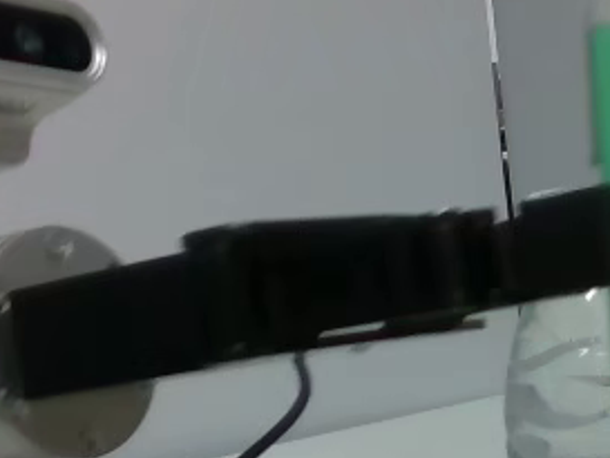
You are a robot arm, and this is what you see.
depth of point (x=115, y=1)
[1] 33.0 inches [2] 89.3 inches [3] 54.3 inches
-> 1
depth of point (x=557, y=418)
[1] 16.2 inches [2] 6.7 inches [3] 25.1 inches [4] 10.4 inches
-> 1
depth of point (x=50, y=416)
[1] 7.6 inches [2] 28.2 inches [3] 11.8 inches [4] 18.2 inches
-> 3
